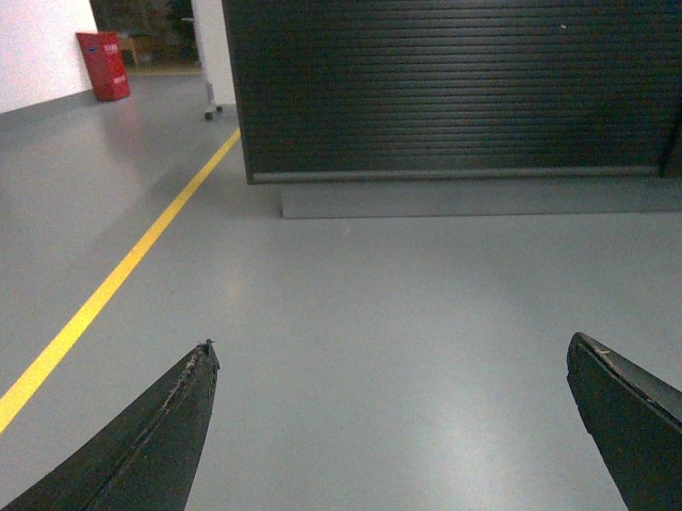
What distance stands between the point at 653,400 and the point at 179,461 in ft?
0.29

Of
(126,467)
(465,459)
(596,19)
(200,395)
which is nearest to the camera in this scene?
(126,467)

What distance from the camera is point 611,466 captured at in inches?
3.34

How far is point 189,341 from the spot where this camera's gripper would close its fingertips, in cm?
97.4

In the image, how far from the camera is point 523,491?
0.66 metres

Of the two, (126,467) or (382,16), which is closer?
(126,467)

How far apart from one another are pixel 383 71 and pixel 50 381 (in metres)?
1.10

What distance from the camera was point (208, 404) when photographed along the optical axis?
0.10m

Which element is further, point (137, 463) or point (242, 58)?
point (242, 58)

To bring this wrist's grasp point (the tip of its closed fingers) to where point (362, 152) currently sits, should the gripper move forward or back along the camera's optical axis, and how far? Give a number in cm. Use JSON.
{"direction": "forward", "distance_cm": 119.6}

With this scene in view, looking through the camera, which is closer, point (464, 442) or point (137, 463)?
point (137, 463)

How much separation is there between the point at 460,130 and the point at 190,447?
4.283 feet

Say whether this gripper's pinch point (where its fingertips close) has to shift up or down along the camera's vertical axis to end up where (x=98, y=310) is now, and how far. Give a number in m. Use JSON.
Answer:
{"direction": "down", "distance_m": 0.094}

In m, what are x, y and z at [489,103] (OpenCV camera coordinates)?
(0.398, -0.466, 1.229)

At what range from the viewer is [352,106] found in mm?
1231

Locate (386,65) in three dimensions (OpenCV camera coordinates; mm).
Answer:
(97, -551, 1175)

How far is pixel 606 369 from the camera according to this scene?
0.277 ft

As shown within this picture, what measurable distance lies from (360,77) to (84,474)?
49.44 inches

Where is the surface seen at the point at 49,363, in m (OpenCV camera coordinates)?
(-0.660, 0.216, 0.933)

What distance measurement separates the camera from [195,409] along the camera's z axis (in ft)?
0.29

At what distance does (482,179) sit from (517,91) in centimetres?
27.0

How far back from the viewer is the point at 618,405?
0.08 metres

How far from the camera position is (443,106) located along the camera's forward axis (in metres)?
1.23

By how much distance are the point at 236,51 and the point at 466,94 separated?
648mm

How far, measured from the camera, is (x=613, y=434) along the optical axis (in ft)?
0.28

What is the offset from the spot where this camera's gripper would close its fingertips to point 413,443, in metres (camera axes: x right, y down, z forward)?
(0.100, 0.287, 0.641)

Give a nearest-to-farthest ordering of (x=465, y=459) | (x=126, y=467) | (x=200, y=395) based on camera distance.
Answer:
(x=126, y=467), (x=200, y=395), (x=465, y=459)
